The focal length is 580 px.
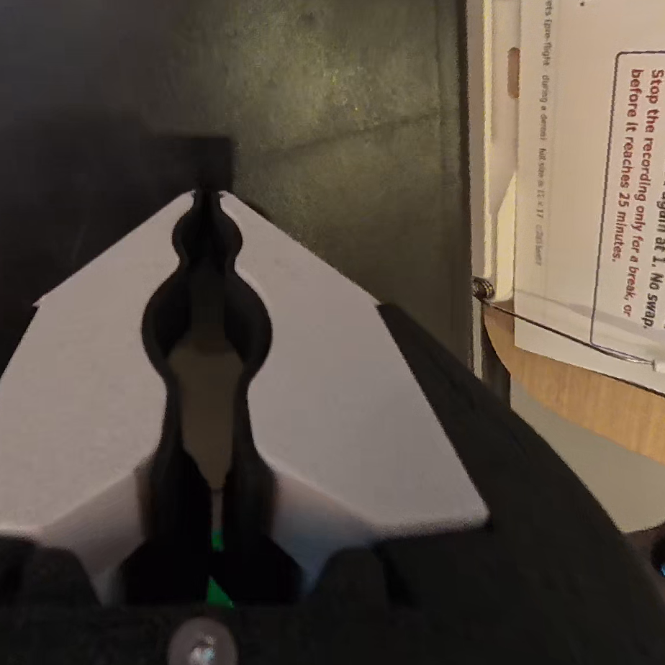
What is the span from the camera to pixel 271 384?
0.08 meters

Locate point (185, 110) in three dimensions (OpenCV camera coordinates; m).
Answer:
(-0.036, -0.055, 0.131)

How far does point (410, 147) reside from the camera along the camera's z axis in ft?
0.51

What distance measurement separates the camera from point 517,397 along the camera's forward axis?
529mm

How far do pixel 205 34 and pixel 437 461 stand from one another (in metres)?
0.10

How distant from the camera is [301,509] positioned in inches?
2.81

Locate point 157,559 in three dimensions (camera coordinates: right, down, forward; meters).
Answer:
(-0.055, 0.068, 0.181)

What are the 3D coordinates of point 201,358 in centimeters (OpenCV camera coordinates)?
(-4.1, 0.7, 17.3)

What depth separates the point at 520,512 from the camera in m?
0.07

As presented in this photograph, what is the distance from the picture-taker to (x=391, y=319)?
97 mm

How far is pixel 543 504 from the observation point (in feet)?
0.25

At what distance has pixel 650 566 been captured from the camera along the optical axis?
1.95 metres

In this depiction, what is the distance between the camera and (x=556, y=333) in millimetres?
276
